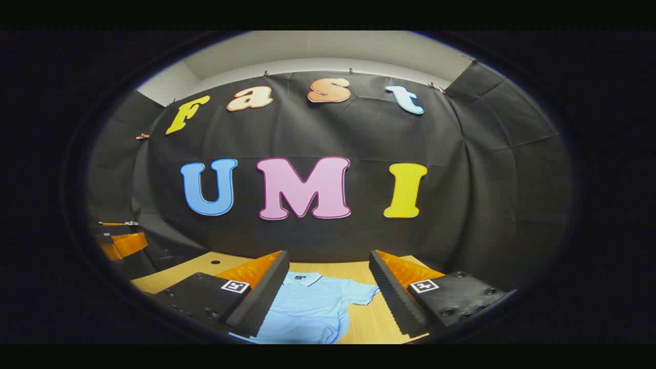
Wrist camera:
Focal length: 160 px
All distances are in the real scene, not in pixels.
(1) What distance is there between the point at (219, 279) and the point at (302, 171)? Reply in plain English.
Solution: Just about 0.558m.
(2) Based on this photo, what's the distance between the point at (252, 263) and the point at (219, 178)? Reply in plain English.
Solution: It comes to 0.666m.
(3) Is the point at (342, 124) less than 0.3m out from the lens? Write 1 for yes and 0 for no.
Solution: 0
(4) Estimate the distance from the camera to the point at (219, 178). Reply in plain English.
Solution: The point at (219, 178) sits about 0.579m away.
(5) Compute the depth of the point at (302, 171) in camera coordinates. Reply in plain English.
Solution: The point at (302, 171) sits about 0.595m away.
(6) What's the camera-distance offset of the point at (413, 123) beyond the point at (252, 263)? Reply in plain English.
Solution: It's 0.441m farther away.
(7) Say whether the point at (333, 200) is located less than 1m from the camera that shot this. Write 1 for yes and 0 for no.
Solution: 1
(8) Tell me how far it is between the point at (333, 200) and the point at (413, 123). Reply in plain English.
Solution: Somewhere around 0.549m.
